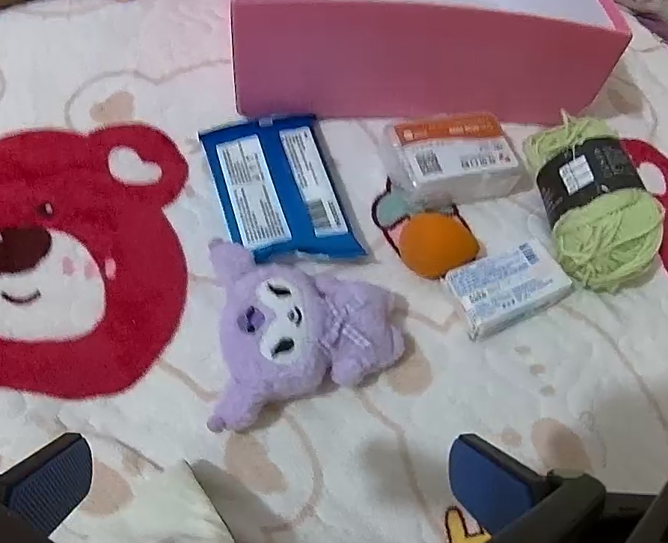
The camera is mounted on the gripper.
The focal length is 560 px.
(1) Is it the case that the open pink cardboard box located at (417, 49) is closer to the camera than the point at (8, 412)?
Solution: No
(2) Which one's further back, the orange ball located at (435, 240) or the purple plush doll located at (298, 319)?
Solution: The orange ball
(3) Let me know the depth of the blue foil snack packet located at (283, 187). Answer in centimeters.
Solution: Around 35.8 cm
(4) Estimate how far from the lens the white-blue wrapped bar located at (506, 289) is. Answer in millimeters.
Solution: Around 333 mm
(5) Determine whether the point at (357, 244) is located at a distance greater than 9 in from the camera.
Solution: Yes
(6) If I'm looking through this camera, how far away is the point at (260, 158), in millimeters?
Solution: Around 369 mm
